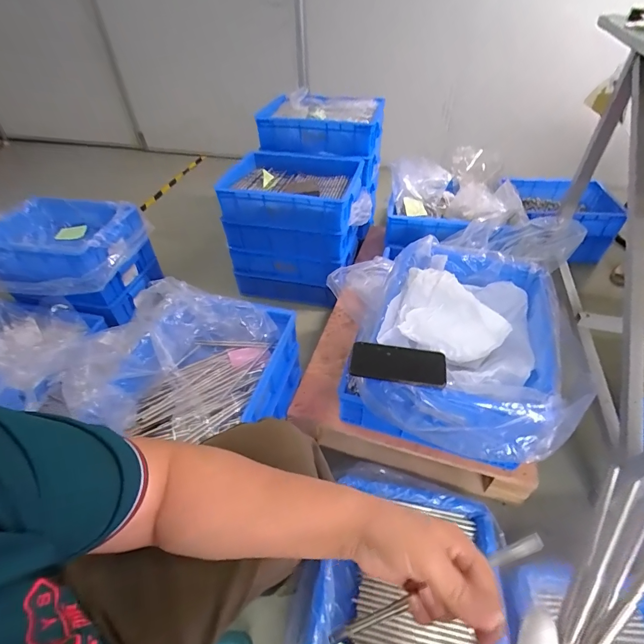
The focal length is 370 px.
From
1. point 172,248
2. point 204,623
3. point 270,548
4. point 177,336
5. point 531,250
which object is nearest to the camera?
point 270,548

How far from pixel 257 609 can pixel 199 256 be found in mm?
1153

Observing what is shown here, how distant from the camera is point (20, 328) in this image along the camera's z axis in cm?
122.1

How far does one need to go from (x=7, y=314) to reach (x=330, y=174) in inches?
46.85

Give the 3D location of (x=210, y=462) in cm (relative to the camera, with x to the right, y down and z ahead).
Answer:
(-10.8, 13.6, 35.6)

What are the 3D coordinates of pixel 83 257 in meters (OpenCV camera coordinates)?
(-0.713, -0.194, 1.095)

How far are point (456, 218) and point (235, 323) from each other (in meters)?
0.734

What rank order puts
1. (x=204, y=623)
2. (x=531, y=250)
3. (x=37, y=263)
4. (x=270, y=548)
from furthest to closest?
(x=37, y=263) → (x=531, y=250) → (x=204, y=623) → (x=270, y=548)

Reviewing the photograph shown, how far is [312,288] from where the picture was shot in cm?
125.6

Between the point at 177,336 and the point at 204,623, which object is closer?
the point at 204,623

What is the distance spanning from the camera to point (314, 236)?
3.639 feet

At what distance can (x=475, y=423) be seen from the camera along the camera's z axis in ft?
2.011

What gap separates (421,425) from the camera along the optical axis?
646 mm

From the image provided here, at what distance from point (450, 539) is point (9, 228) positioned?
1533mm

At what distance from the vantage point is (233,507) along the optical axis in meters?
0.333

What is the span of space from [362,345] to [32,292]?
1.139 meters

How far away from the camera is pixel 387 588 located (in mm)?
665

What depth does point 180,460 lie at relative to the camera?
353 millimetres

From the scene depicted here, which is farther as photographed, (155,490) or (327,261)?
(327,261)

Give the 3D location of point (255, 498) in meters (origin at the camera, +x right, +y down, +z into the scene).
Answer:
(-0.061, 0.161, 0.334)

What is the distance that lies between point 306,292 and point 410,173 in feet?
1.687

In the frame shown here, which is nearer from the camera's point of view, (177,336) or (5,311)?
(177,336)

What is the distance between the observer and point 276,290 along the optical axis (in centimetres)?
131.3
